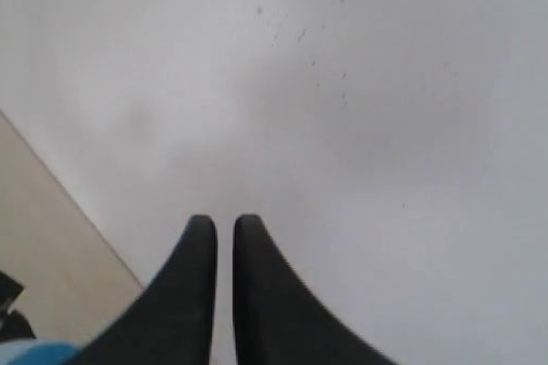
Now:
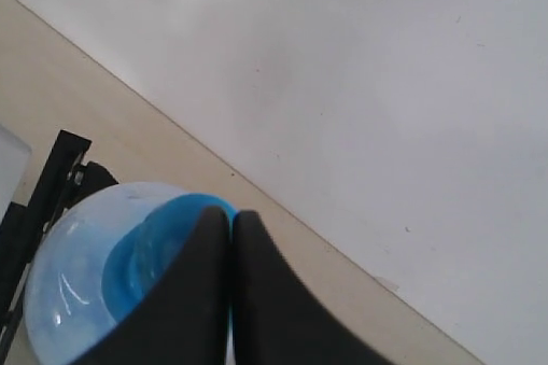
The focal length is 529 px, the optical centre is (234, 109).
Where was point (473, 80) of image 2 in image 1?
[379, 297]
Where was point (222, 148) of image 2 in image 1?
hidden
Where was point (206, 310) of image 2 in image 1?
on the gripper
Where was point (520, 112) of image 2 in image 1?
[421, 337]
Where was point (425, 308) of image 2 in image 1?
out of view
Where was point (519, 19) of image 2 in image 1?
[416, 245]
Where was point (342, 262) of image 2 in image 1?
out of view
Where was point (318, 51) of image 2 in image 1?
hidden
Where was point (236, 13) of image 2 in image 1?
[175, 196]
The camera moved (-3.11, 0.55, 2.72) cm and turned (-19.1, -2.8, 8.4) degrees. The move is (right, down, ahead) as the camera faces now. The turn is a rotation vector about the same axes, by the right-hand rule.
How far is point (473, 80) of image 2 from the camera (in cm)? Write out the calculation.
In image 1: (379, 297)
Lens distortion: small
Corrected for the turn = (379, 297) rotated by (19.1, 2.8, -8.4) degrees = (411, 91)
Disparity in x = 411 − 473 = -62 px
Pixels from centre = 411 − 234 = 177 px
Depth = (focal length × move right − pixels from centre × move ahead) / disparity = (529 × (-3.11) − 177 × 2.72) / (-62) = (-1645.19 − 481.44) / (-62) = -2126.63 / (-62) = 34.3 cm
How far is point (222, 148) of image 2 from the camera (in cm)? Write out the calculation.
In image 1: hidden, so can't triangulate
Estimated depth ≈ 49.5 cm
